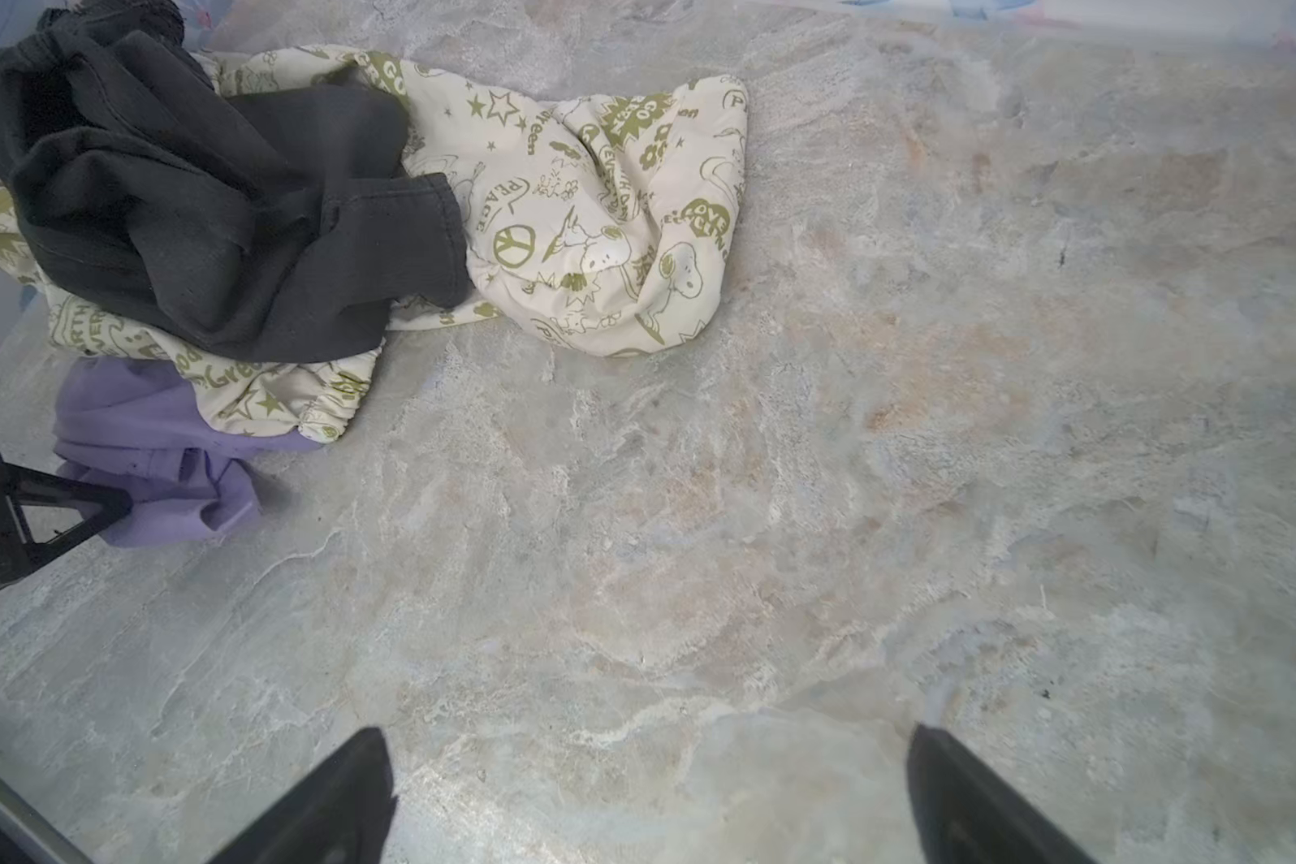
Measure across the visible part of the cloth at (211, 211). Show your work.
Physical size ≈ 17.3 cm
Endpoints: (159, 328), (265, 93)
Size in the image = √((265 − 159)² + (328 − 93)²) = 258 px
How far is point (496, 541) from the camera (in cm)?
34.8
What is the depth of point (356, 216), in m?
0.336
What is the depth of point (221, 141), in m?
0.330
